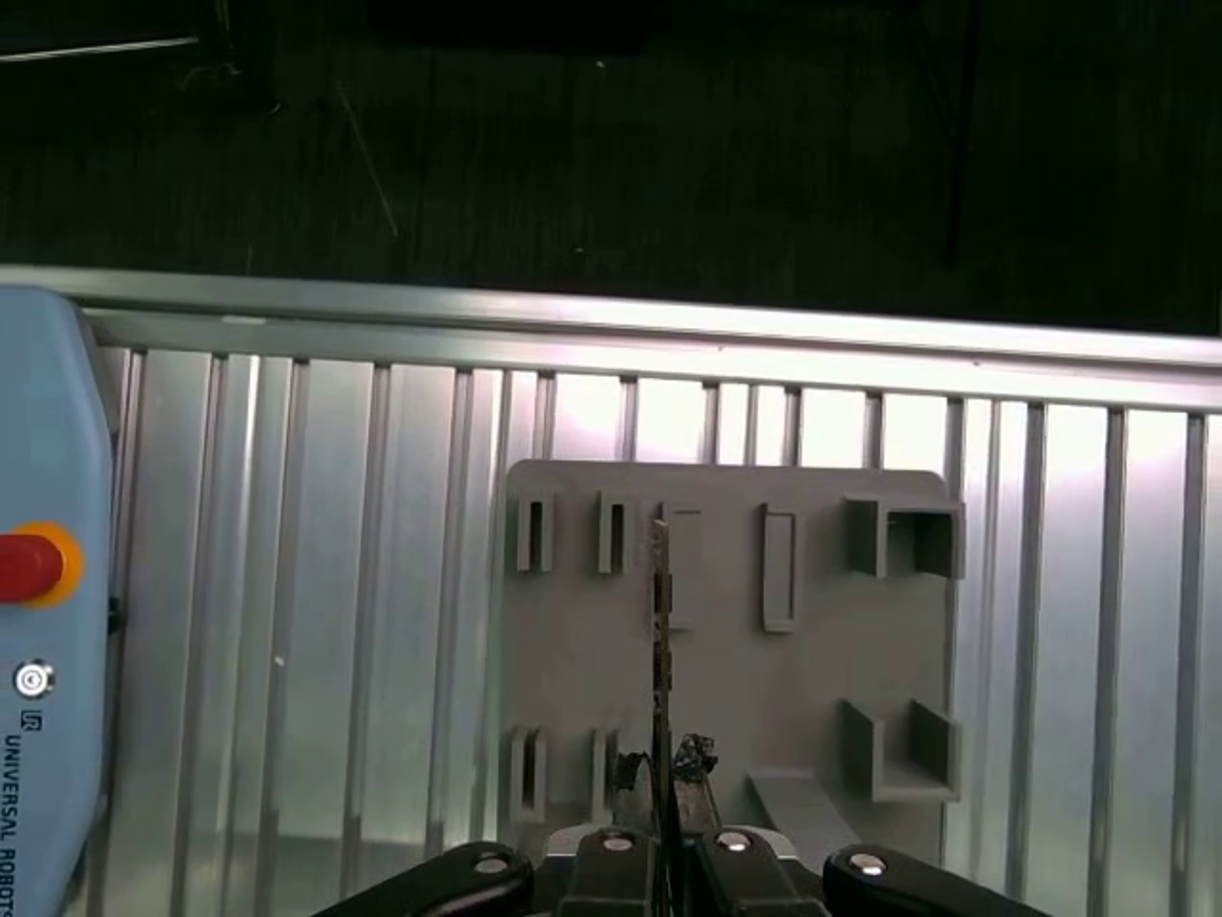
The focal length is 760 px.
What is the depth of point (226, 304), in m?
0.363
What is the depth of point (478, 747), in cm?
35.9
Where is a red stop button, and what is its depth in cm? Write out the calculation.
Location: (31, 562)
Edge pixels: (32, 535), (32, 600)
Span in pixels = 600 - 535 = 65 px
Real span ~ 2.7 cm
Distance from the camera = focal length * real span / span in pixels = 760 * 2.7 / 65 = 31.6 cm
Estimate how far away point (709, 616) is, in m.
0.355
